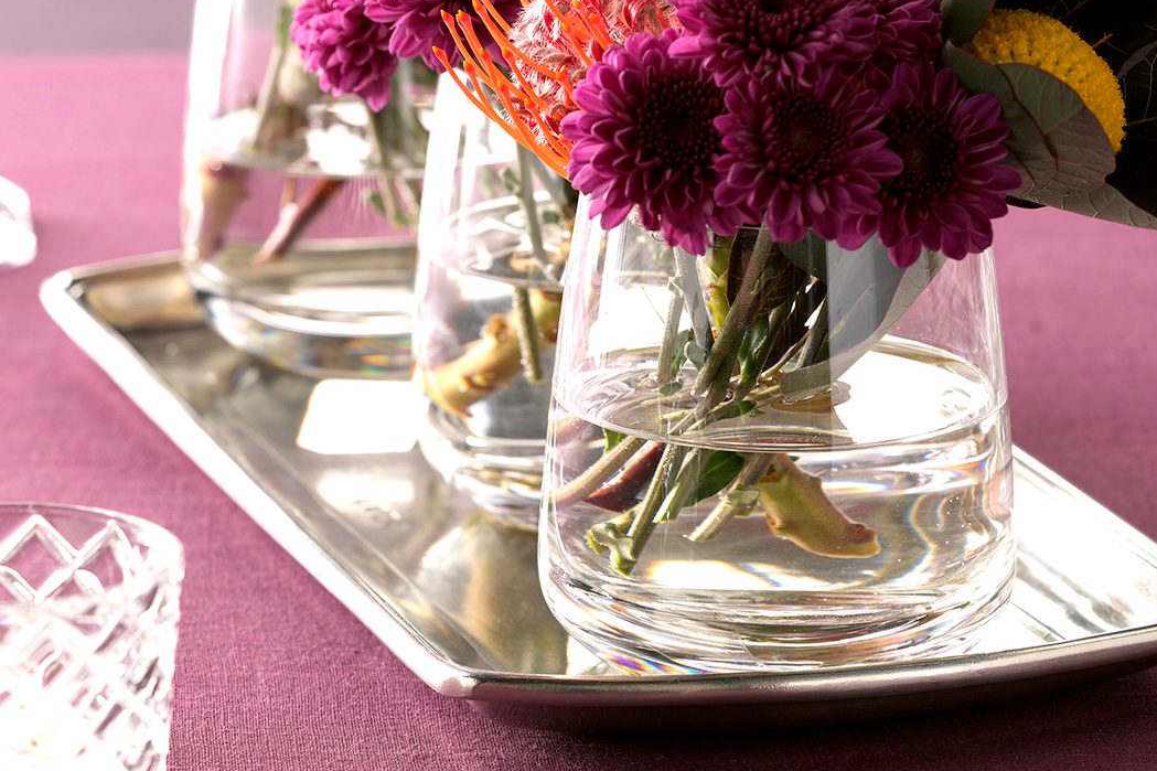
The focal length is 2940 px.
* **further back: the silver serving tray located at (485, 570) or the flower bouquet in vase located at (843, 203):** The silver serving tray
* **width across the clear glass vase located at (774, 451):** 9.3 centimetres
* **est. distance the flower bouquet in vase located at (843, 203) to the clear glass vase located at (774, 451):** 7.5 centimetres
